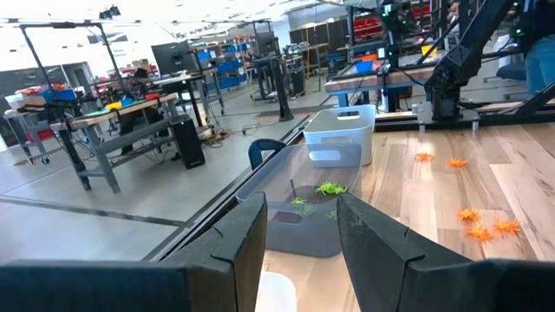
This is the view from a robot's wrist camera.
In this photo, of the spot at pixel (39, 97) and the spot at pixel (22, 61), the one closer to the camera is the spot at pixel (39, 97).
In this photo, of the spot at pixel (228, 243) and the spot at pixel (153, 233), the one closer to the camera is the spot at pixel (228, 243).
In this photo, of the spot at pixel (517, 199) and the spot at pixel (167, 237), the one closer to the camera is the spot at pixel (517, 199).
The estimated depth of the spot at pixel (43, 154) from the camera is 471 cm.
The real-world distance between the spot at pixel (167, 237) and the spot at pixel (39, 97) is approximately 283 cm.
